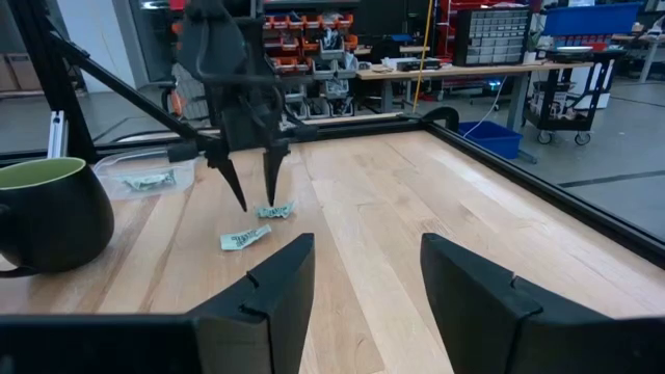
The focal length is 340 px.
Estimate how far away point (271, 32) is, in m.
2.15
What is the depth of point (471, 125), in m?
2.98
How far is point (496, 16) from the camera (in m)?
2.37
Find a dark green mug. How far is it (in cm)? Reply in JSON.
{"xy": [56, 211], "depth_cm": 32.3}
